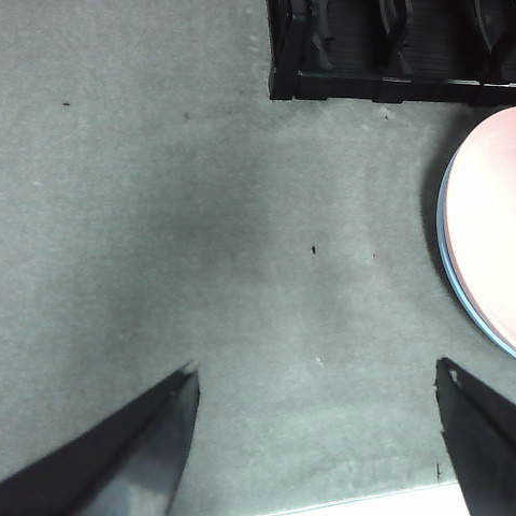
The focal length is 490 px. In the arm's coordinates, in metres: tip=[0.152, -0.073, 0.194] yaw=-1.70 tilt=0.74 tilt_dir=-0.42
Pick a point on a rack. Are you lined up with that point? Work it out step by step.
Rack: at (450, 48)
Where the gripper would land if it went straight down: (246, 410)
Gap right in the image: about 0.147 m
Gap up in the image: about 0.273 m
Image right, in the arm's axes = (cos(yaw), sin(yaw)) = (cos(-1.70), sin(-1.70)) = (-0.129, -0.992)
Image up, in the arm's axes = (-sin(yaw), cos(yaw)) = (0.992, -0.129)
Move = gap right * image right + gap up * image up = 0.147 * (-0.129, -0.992) + 0.273 * (0.992, -0.129) = (0.252, -0.181) m
Target = tip + move = (0.152, -0.073) + (0.252, -0.181) = (0.404, -0.254) m
Distance to move = sqrt(0.252^2 + (-0.181)^2) = 0.310 m
Lined up (within 0.02 m)? 0.310 >= 0.02, so no
